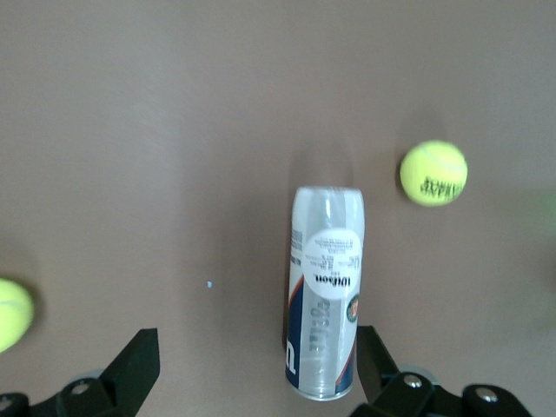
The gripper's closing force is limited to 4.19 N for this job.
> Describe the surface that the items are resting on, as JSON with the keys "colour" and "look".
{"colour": "greyish brown", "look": "plain, smooth and slightly shiny"}
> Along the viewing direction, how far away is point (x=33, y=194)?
approx. 31.9 cm
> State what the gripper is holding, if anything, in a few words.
Nothing; its jaws are open
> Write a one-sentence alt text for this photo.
A clear tube with a printed label and two yellow-green tennis balls rest on a plain surface, with black gripper jaws at the bottom edge.
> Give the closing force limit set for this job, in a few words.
4.19 N
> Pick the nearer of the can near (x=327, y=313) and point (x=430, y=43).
the can near (x=327, y=313)
